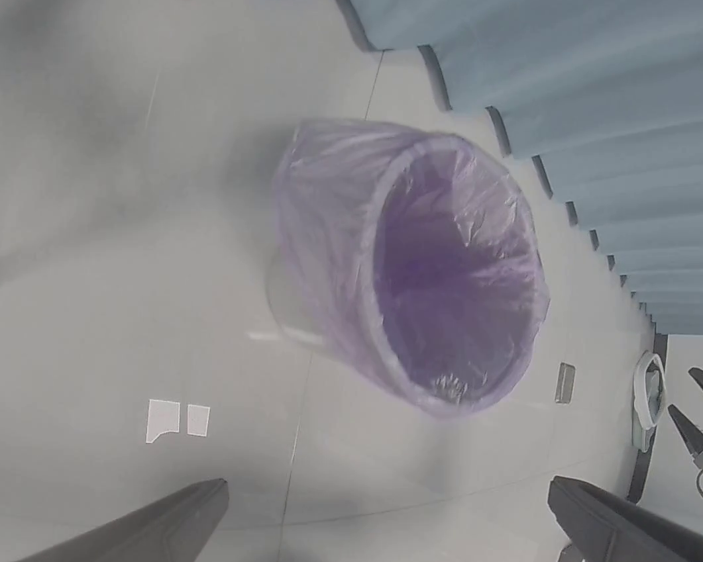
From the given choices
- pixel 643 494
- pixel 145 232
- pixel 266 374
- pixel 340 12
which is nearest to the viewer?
pixel 145 232

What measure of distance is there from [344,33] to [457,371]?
1.798 ft

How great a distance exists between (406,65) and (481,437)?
0.740m

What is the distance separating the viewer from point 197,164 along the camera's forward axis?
0.384 metres

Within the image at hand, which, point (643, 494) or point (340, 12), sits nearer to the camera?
point (340, 12)

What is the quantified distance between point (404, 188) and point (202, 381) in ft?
0.989

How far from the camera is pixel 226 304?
1.291ft

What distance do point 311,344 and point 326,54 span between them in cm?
43.5

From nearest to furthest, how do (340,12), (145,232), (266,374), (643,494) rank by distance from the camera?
(145,232)
(266,374)
(340,12)
(643,494)

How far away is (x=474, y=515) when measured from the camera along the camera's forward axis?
0.611 metres

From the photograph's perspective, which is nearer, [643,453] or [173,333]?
[173,333]

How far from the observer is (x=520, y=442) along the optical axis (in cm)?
71.4

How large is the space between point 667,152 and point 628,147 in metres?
0.087

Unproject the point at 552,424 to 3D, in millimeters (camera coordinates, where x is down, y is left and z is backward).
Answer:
(398, -566, -817)

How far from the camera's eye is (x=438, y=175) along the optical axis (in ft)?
0.900

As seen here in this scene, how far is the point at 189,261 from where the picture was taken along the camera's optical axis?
1.228 feet

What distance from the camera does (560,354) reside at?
846 mm

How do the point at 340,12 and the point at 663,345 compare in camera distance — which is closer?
the point at 340,12

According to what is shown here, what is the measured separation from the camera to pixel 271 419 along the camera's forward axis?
16.08 inches

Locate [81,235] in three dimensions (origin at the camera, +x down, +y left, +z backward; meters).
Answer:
(-0.053, 0.284, -0.313)

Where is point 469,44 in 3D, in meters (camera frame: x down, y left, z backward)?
(-0.405, -0.188, -0.503)

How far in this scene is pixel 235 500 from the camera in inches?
14.61

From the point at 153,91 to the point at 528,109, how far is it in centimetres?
65.9
